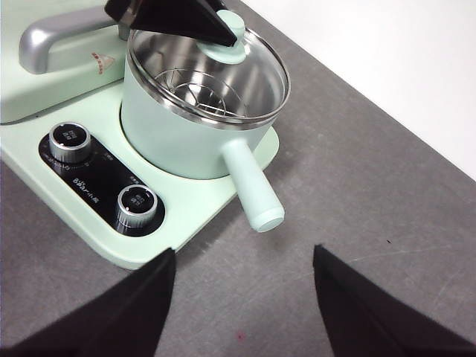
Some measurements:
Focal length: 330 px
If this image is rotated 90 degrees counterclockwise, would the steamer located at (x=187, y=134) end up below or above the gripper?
Below
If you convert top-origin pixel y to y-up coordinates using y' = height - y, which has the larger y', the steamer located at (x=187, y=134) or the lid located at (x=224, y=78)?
The lid
